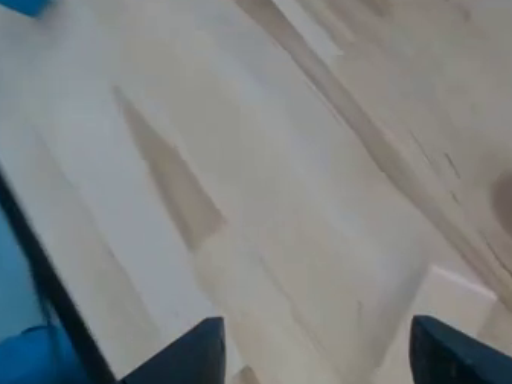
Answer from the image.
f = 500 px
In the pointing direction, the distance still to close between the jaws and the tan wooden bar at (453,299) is 0.089 meters.
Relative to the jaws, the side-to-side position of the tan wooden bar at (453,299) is 0.062 meters to the right.
